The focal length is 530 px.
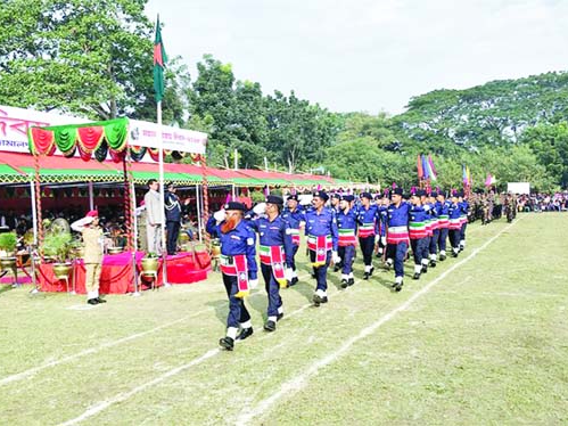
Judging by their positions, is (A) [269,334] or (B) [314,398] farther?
(A) [269,334]

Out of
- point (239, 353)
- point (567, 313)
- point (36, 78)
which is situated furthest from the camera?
point (36, 78)

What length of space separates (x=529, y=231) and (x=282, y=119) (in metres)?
27.5

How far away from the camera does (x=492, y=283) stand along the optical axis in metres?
9.77

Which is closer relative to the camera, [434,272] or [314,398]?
[314,398]

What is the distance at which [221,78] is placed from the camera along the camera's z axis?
37.1m

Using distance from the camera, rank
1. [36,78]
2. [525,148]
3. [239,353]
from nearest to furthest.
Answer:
[239,353] → [36,78] → [525,148]

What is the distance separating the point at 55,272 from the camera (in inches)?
394

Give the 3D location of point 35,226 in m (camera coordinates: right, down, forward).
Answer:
(-5.88, 0.31, 12.52)

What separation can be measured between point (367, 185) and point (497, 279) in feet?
100.0

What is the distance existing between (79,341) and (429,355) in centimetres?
431

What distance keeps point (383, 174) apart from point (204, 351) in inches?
1874

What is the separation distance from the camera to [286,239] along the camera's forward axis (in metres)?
7.43

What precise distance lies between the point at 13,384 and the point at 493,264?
10.2 m

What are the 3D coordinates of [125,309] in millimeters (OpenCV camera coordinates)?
(-2581, 1568, 8629)

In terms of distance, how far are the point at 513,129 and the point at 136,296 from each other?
66.2 meters

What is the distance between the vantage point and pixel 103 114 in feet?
92.5

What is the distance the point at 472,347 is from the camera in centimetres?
582

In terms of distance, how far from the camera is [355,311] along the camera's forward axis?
7.83 metres

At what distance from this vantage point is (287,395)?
461cm

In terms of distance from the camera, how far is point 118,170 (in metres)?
17.8

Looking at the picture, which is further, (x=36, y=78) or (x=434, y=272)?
(x=36, y=78)

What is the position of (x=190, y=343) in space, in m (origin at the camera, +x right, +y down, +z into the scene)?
(-1.13, 1.57, 6.40)
